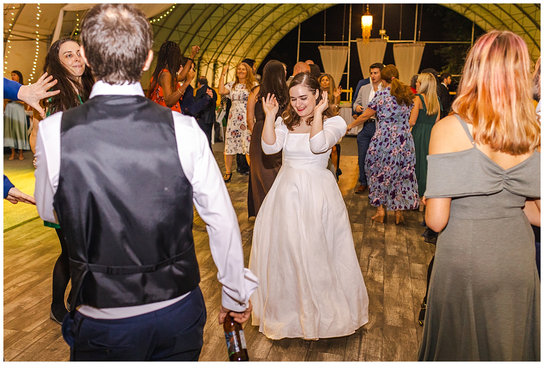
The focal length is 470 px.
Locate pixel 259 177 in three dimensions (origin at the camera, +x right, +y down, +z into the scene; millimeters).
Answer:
(-123, -48, 4512)

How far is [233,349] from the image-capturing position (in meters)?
1.36

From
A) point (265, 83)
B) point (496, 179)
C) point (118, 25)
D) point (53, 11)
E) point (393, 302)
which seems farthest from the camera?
point (53, 11)

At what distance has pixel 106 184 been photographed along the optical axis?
1169 mm

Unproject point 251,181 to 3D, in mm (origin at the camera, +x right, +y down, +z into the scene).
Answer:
(-207, -8, 4621)

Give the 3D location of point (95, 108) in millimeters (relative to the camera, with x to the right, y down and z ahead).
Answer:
(-449, -188, 1184)

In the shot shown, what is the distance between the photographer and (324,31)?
17875 millimetres

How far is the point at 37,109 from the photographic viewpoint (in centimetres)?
225

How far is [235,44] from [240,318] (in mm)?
16944

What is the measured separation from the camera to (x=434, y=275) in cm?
174

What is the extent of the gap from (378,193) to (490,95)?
3480 millimetres

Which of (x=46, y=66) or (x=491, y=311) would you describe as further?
(x=46, y=66)

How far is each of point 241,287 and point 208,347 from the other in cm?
127

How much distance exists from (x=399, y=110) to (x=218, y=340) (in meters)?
3.18

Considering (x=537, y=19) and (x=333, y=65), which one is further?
(x=333, y=65)

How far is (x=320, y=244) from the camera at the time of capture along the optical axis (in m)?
2.46

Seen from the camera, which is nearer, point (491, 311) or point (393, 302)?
point (491, 311)

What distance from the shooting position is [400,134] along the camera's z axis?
4824mm

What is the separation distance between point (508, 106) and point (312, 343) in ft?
5.24

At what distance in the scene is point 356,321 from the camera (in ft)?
8.35

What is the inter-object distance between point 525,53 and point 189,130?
3.59 feet

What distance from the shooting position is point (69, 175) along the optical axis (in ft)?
3.82

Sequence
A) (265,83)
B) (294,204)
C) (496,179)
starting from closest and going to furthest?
(496,179)
(294,204)
(265,83)
